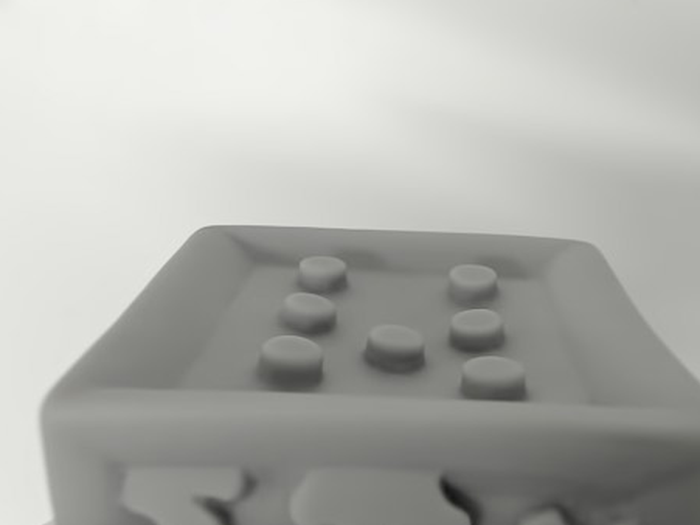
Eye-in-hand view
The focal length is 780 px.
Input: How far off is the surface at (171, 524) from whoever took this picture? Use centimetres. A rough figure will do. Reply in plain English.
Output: Estimated at 7 cm.
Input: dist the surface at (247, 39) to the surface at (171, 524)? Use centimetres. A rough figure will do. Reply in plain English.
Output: approx 19 cm
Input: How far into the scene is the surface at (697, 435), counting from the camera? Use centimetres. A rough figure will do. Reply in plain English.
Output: Close to 7 cm.
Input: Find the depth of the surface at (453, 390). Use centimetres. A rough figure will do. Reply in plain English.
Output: Somewhere near 8 cm.
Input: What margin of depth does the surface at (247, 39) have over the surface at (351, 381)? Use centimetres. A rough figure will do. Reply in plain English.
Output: Something like 16 cm.
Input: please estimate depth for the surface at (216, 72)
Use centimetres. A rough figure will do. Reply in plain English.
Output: 24 cm, roughly.
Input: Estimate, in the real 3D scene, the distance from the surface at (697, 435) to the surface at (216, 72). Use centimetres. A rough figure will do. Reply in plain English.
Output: Roughly 20 cm.
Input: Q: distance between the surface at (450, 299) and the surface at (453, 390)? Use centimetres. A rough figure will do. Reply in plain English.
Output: I get 2 cm.
